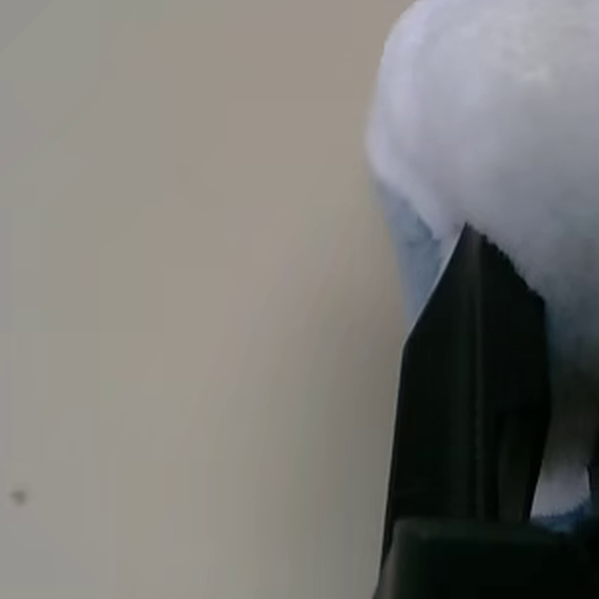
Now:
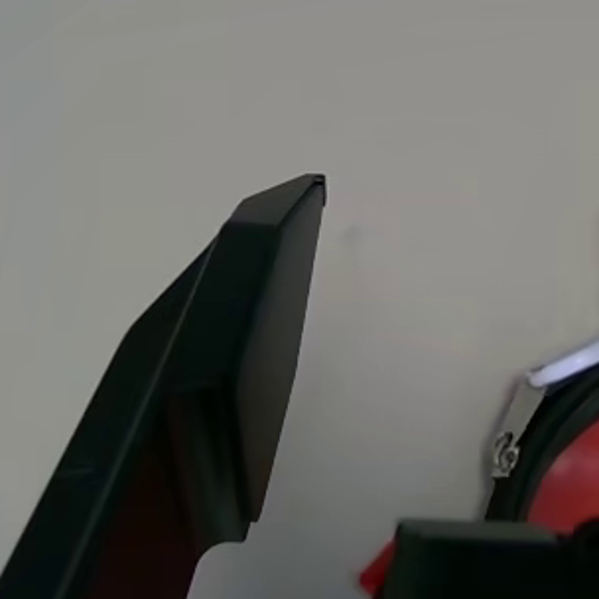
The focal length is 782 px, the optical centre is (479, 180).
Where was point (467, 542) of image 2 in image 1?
on the gripper
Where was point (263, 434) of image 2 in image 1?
on the gripper
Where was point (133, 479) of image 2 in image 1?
on the gripper
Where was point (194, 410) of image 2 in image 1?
on the gripper
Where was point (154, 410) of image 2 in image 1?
on the gripper
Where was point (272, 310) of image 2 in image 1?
on the gripper
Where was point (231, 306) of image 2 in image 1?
on the gripper
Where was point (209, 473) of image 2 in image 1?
on the gripper
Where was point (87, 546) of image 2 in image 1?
on the gripper
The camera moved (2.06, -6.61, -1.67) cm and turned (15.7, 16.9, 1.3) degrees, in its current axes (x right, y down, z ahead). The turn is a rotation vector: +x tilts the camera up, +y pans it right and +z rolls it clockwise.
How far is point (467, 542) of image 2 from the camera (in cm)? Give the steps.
In image 1: it moves with the camera, so can't triangulate
Depth by eye ≈ 6.0 cm
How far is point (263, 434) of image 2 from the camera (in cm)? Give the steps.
In image 1: it moves with the camera, so can't triangulate
Depth by eye ≈ 9.1 cm
